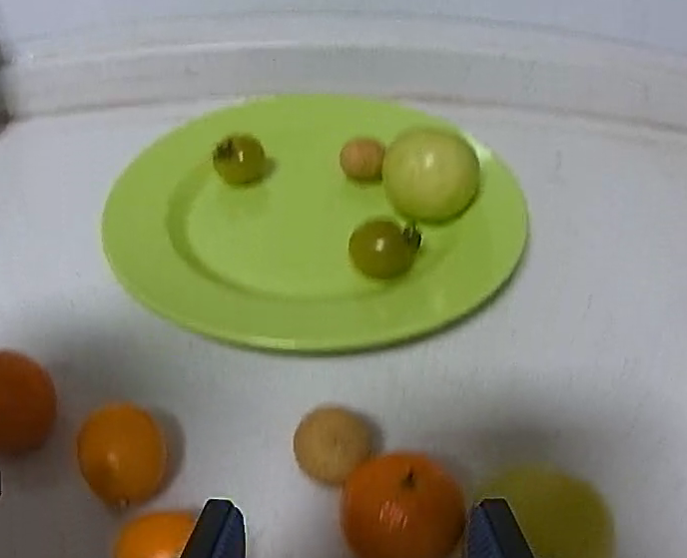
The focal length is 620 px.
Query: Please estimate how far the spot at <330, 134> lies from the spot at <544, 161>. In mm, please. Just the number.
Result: 142
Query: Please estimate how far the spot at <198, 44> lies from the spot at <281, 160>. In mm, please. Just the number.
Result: 136
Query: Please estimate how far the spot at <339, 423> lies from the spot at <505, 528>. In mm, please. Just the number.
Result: 115
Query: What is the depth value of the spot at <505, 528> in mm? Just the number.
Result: 97
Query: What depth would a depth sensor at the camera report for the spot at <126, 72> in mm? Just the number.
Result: 428
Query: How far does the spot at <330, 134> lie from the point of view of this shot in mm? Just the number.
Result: 382
